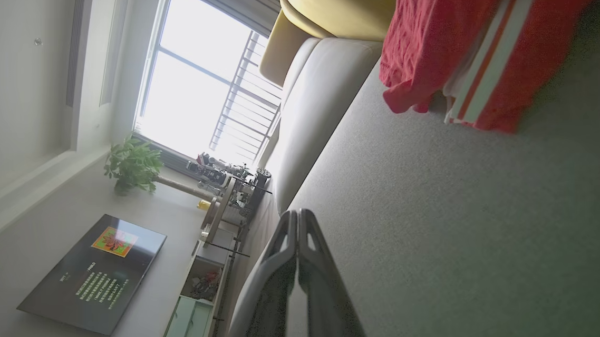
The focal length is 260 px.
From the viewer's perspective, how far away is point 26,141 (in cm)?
257.9

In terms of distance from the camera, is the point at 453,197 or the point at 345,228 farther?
the point at 345,228

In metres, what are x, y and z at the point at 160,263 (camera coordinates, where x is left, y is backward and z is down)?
(1.451, -2.649, 0.993)

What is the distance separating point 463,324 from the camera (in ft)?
0.47

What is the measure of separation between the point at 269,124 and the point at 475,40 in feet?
12.34

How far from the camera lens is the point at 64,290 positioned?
2.00 metres

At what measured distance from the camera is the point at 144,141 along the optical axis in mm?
3865

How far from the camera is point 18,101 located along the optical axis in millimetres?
2322

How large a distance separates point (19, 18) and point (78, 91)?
880 millimetres

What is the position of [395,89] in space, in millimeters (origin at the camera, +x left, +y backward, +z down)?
(-70, -194, -59)

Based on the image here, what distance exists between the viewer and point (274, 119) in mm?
3776

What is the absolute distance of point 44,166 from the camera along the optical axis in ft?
8.91

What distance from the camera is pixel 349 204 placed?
0.967 ft

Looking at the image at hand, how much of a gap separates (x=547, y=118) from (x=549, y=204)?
0.158 ft

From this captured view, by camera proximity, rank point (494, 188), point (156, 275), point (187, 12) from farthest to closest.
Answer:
point (187, 12) > point (156, 275) > point (494, 188)

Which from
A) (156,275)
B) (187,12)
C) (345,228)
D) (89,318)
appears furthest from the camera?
(187,12)

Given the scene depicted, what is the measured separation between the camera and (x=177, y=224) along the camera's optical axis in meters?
3.14

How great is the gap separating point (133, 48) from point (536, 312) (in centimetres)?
406.7

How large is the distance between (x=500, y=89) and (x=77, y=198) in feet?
12.33

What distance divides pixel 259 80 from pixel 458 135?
11.925 ft

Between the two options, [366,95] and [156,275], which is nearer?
[366,95]

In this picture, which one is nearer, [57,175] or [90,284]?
[90,284]

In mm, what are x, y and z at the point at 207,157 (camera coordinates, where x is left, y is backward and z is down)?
(1148, -3222, -141)
